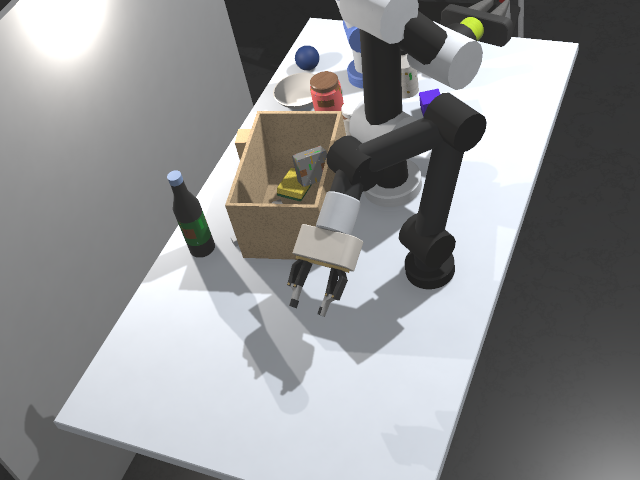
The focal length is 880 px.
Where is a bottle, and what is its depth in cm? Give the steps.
Location: (190, 218)
Edges: (176, 218), (201, 209)
Size in pixels = √((201 − 176)² + (218 − 209)²) = 27 px
True size ≈ 5.8 cm
Distance from the camera = focal length × true size ÷ size in pixels = 880 × 5.8 ÷ 27 = 189.0 cm
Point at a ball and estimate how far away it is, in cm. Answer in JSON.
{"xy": [307, 57], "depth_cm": 234.2}
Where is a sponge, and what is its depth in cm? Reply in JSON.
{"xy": [292, 187], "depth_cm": 202.8}
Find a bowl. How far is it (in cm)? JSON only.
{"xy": [294, 91], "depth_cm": 233.5}
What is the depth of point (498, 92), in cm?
220.8
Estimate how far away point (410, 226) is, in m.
1.776
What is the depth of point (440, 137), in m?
1.617
